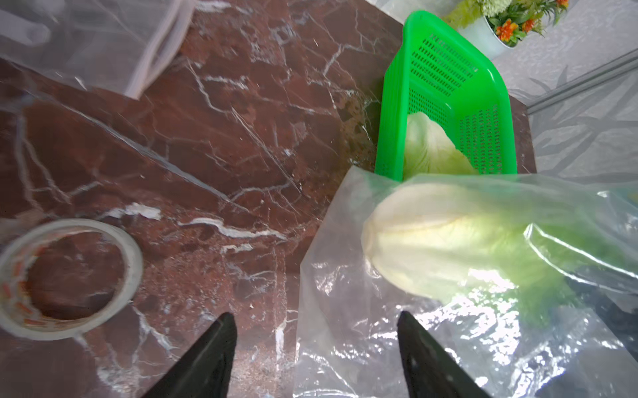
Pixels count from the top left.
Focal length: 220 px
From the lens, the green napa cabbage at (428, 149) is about 12.3 inches away.
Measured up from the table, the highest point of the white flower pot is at 4.6 inches.
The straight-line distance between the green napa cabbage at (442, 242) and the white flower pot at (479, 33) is 18.4 inches.
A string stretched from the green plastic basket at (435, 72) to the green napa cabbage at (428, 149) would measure 9.3 inches.
